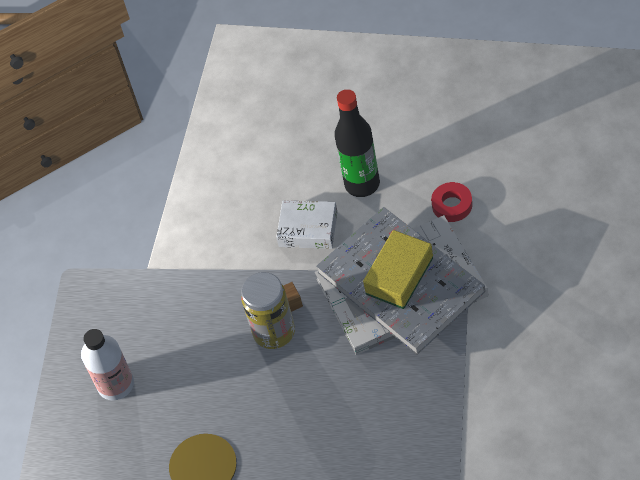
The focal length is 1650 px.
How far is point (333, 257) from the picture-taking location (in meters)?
2.624

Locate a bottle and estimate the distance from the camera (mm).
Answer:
(106, 365), 2497 mm

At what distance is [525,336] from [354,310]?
10.60 inches

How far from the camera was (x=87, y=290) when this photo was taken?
106.38 inches

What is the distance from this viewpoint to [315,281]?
265.5cm

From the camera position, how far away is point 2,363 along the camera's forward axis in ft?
12.274

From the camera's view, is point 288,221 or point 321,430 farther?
point 288,221

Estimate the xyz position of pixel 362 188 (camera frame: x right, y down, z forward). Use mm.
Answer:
(70, -85, 2717)

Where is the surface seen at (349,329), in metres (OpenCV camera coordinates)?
(0.046, 0.140, 2.571)

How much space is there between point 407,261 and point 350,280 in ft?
0.333

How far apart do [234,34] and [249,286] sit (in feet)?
2.096

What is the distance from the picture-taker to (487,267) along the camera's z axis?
263.1cm

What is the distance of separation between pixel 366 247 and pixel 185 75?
5.336 feet

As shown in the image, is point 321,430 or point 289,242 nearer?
point 321,430

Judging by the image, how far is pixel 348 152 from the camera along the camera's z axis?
2.636 m

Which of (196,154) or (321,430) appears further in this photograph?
(196,154)

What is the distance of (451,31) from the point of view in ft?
13.480

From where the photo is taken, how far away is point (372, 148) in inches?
104.60
